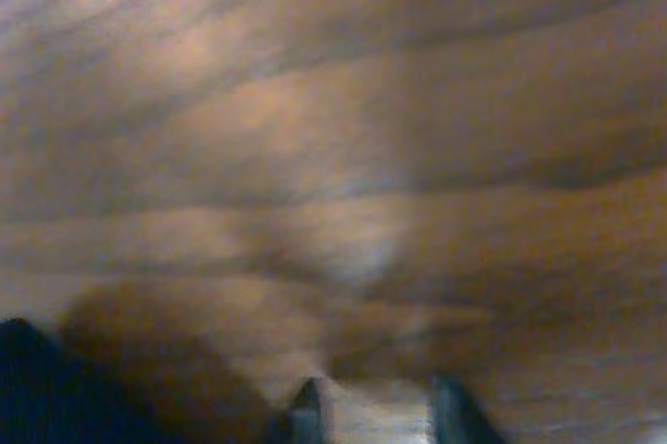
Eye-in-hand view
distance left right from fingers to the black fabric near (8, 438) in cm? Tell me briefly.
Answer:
It comes to 7.2 centimeters left.
